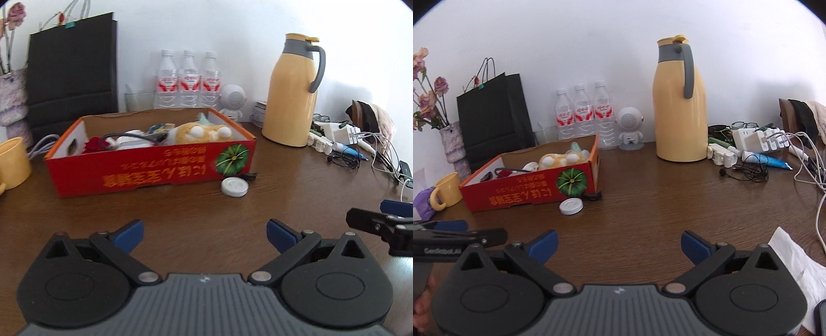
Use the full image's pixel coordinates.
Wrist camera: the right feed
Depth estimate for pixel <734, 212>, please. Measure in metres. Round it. 0.26 metres
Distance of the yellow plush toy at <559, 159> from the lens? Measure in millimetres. 361 millimetres
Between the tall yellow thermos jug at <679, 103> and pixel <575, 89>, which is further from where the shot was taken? pixel <575, 89>
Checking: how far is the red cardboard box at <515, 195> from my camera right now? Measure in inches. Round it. 13 inches
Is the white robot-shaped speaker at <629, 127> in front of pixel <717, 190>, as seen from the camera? nope
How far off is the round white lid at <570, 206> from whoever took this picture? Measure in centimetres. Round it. 32 centimetres
